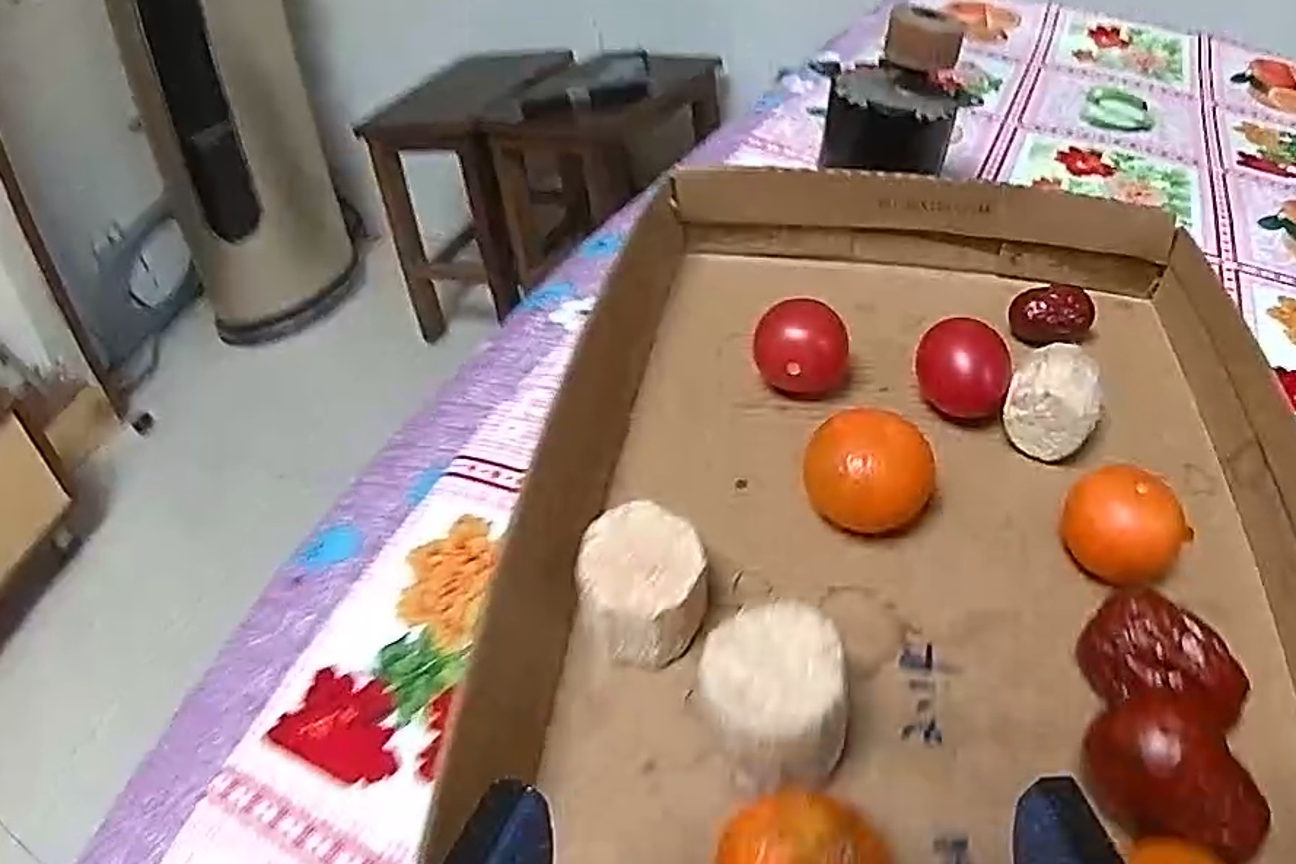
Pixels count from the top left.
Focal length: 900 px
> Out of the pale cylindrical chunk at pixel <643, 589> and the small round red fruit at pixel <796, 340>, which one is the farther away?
the small round red fruit
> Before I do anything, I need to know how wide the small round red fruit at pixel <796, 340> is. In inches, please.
1.2 in
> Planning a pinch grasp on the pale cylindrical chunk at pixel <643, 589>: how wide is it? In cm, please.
3.0 cm
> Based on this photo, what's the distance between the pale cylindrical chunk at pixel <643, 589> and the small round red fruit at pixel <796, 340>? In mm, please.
101 mm
